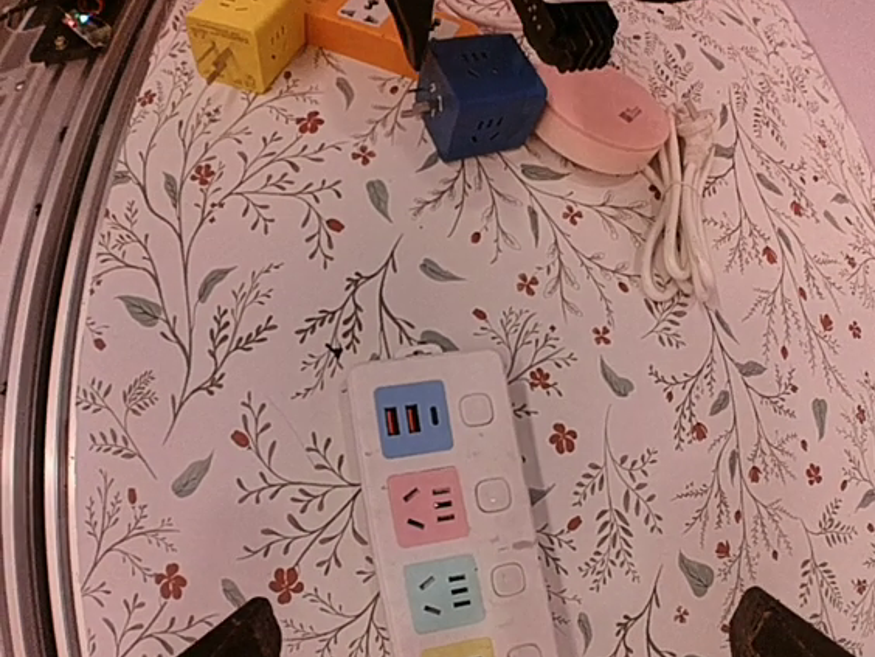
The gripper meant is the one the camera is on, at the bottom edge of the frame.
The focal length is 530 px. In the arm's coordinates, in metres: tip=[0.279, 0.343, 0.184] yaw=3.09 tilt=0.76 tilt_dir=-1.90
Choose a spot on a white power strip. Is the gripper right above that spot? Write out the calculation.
White power strip: at (432, 418)
Going straight down, the gripper lands at: (426, 563)
Offset right in the picture ≈ 0.003 m
Offset up in the picture ≈ 0.068 m
Picture right, in the arm's axes = (cos(yaw), sin(yaw)) = (cos(3.09), sin(3.09)) = (-0.999, 0.052)
Picture up, in the arm's axes = (-sin(yaw), cos(yaw)) = (-0.052, -0.999)
Move = offset right × picture right + offset up × picture up = 0.003 × (-0.999, 0.052) + 0.068 × (-0.052, -0.999) = (-0.007, -0.068) m
Goal = tip + move = (0.279, 0.343) + (-0.007, -0.068) = (0.272, 0.275) m
Distance to move = √((-0.007)² + (-0.068)²) = 0.068 m
Lined up (within 0.02 m)? 0.068 ≥ 0.02, so no
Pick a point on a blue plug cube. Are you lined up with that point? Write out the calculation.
Blue plug cube: at (481, 87)
Going straight down, the gripper lands at: (426, 563)
Offset right in the picture ≈ 0.022 m
Offset up in the picture ≈ 0.250 m
Picture right, in the arm's axes = (cos(yaw), sin(yaw)) = (cos(3.09), sin(3.09)) = (-0.999, 0.052)
Picture up, in the arm's axes = (-sin(yaw), cos(yaw)) = (-0.052, -0.999)
Move = offset right × picture right + offset up × picture up = 0.022 × (-0.999, 0.052) + 0.250 × (-0.052, -0.999) = (-0.035, -0.249) m
Goal = tip + move = (0.279, 0.343) + (-0.035, -0.249) = (0.244, 0.094) m
Distance to move = √((-0.035)² + (-0.249)²) = 0.251 m
Lined up (within 0.02 m)? 0.251 ≥ 0.02, so no
